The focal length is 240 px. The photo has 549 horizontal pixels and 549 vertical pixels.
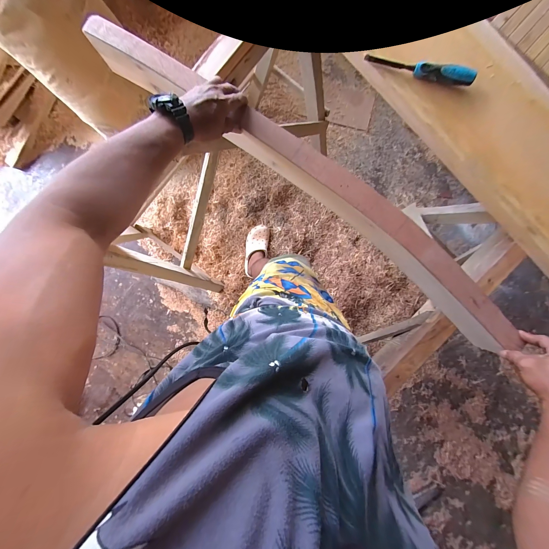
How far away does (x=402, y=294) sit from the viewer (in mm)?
1439

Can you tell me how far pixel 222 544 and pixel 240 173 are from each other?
150.2 centimetres

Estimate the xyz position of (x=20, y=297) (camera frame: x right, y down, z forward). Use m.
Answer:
(-0.159, 0.014, 0.152)

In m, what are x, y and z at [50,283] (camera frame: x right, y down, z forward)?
(-0.153, 0.006, 0.166)

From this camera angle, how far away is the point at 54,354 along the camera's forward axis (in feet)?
0.432

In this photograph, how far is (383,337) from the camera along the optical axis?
735mm

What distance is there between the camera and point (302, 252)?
1442 mm

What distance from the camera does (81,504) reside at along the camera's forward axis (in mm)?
91

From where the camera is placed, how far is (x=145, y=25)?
1.443 m

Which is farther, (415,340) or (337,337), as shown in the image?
(415,340)

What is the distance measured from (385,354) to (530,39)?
1446 millimetres

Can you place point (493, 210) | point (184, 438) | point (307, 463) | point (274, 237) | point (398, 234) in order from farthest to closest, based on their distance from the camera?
point (274, 237) → point (493, 210) → point (398, 234) → point (307, 463) → point (184, 438)

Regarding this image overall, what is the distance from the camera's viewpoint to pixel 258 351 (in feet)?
0.731

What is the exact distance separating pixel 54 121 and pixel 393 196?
6.734 feet

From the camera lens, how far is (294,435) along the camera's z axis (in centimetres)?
16.2

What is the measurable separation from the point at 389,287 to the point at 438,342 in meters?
0.866

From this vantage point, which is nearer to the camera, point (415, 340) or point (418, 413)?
point (415, 340)

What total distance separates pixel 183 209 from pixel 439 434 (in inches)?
83.12

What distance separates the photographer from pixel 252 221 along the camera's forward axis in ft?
4.644

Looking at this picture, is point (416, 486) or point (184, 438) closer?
point (184, 438)

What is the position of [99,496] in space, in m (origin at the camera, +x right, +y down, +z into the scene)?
(-0.070, 0.089, 0.097)

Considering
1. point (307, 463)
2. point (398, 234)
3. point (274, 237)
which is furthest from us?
point (274, 237)

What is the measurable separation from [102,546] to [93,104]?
1.504 metres
